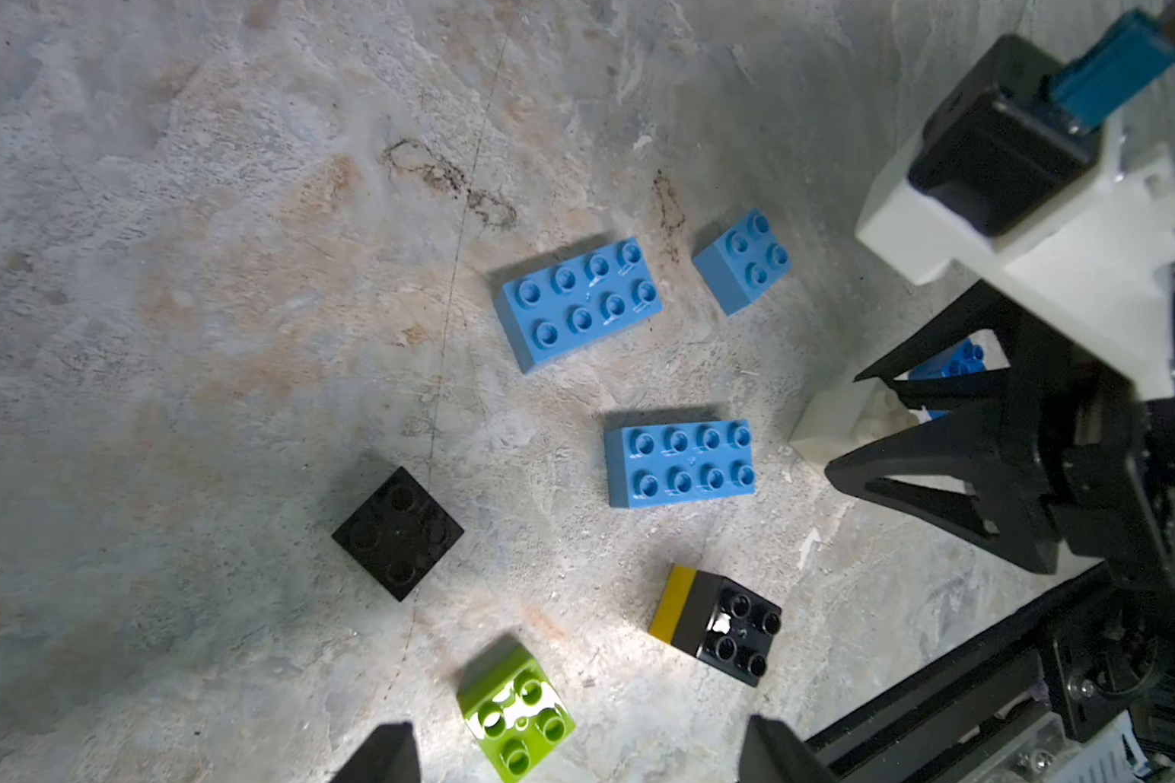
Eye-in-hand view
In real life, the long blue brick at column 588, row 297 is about 6.7 centimetres long.
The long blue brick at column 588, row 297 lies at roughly 20.9 centimetres from the camera.
